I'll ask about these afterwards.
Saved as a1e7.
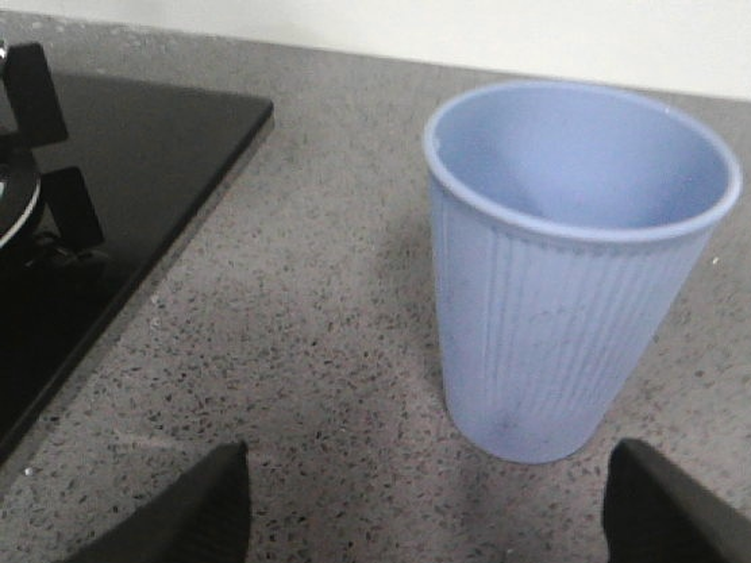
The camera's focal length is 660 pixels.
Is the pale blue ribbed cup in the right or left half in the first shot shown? right
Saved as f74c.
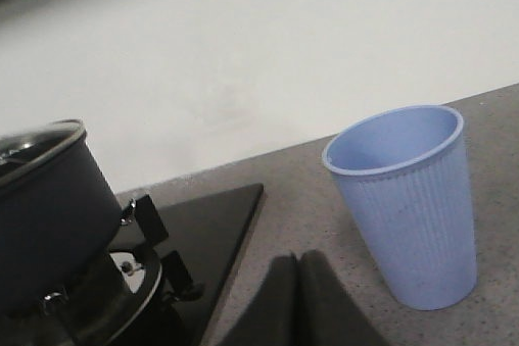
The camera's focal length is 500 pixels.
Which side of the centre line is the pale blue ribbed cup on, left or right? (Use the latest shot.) right
